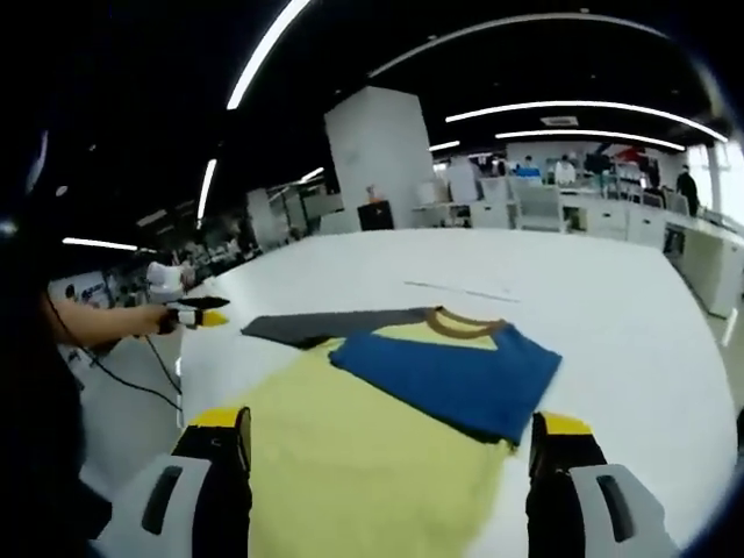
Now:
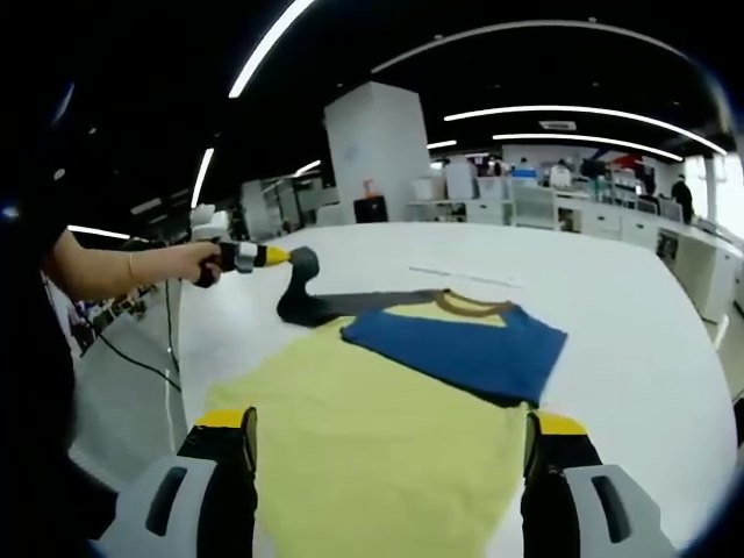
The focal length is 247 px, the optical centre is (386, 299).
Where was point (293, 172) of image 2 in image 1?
[298, 179]
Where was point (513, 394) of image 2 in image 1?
[495, 430]
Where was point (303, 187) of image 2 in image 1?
[310, 194]
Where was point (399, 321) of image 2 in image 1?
[388, 344]
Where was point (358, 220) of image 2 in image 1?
[363, 227]
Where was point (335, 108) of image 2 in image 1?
[335, 115]
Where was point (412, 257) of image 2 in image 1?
[409, 269]
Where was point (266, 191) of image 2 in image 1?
[273, 198]
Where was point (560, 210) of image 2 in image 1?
[566, 209]
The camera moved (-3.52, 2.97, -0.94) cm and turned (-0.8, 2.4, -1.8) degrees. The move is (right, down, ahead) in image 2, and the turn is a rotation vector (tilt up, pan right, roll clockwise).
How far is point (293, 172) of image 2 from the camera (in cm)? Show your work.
Same point in image 1: (298, 179)
Lens distortion: too large to triangulate
Depth by eye ≈ 509.0 cm
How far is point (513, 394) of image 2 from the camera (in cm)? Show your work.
Same point in image 1: (495, 430)
Lens distortion: too large to triangulate
Depth by eye ≈ 20.7 cm
